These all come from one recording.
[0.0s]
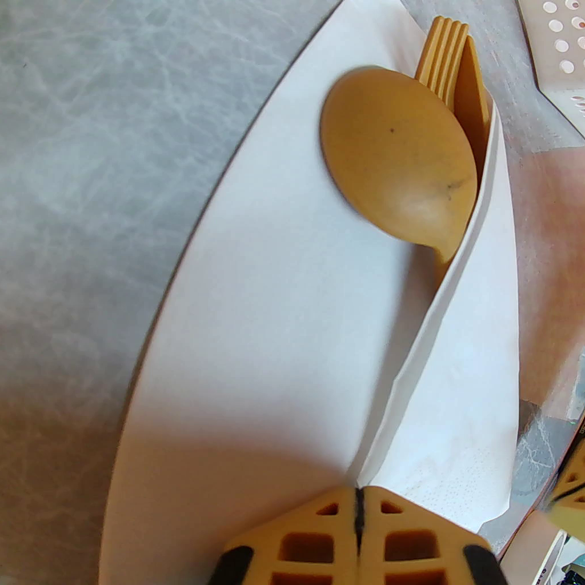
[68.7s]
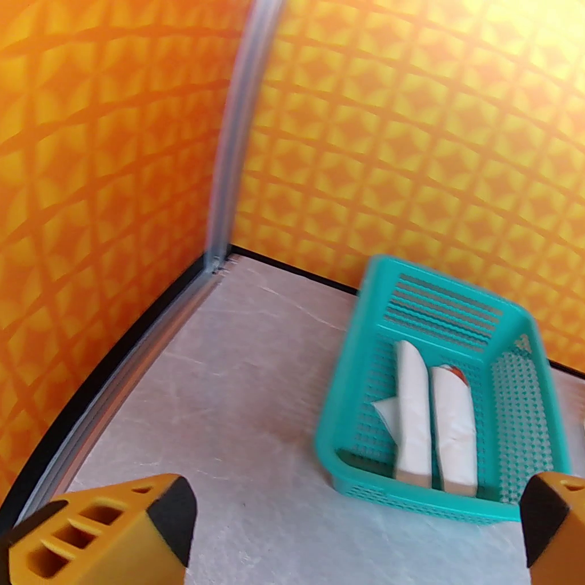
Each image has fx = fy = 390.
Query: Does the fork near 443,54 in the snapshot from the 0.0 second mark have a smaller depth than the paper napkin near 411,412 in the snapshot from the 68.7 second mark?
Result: Yep
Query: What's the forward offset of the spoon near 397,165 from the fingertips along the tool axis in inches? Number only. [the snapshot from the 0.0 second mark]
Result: 0.6
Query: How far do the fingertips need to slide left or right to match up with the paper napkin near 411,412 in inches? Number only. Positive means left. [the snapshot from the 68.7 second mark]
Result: -3.5
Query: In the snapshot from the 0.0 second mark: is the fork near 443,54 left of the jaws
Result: Nope
